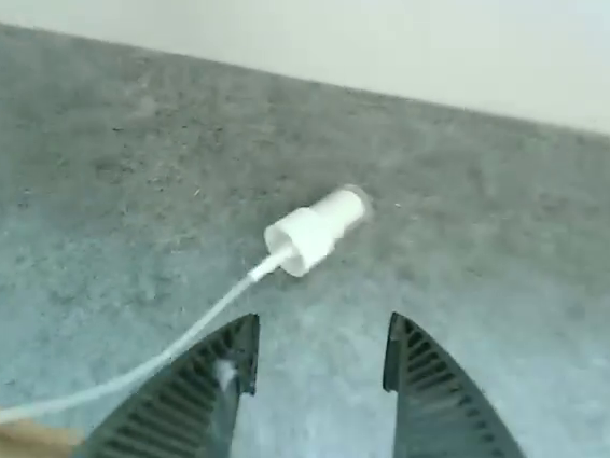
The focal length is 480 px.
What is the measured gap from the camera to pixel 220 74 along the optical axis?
23.7 cm

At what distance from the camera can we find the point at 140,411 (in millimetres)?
88

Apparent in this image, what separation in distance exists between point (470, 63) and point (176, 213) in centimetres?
14.6

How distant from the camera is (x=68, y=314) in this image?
7.07 inches

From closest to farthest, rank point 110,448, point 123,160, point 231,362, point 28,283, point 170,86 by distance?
point 110,448
point 231,362
point 28,283
point 123,160
point 170,86

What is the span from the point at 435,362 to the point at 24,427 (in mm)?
107

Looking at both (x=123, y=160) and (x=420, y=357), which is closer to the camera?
(x=420, y=357)

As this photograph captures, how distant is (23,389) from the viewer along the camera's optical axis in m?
0.167

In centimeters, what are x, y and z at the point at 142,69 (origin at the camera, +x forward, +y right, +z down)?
(23.4, -7.7, -7.6)

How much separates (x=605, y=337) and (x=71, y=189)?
0.736 ft

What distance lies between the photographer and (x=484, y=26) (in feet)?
0.669

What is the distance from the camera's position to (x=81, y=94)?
225 mm

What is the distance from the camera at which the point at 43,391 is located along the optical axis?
0.550 ft

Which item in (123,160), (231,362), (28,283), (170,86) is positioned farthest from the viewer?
(170,86)

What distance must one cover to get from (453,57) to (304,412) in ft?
0.534

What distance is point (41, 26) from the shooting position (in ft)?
0.787

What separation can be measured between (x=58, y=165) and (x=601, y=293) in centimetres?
23.3

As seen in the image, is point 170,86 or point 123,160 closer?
point 123,160

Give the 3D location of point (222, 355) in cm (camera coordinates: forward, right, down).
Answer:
(10.6, -1.8, 2.8)

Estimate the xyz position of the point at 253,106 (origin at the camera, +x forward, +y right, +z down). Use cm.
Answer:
(23.0, -2.4, -5.8)

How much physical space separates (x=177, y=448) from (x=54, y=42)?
0.735 ft

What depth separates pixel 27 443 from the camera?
0.157 metres

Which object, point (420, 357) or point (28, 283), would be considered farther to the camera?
point (28, 283)
